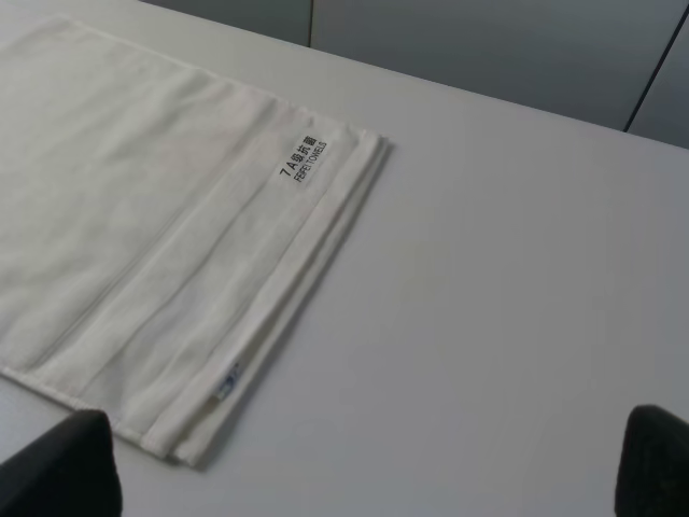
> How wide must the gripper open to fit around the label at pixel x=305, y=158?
2.5 centimetres
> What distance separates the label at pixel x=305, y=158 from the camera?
52.1 centimetres
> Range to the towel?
47.7 centimetres
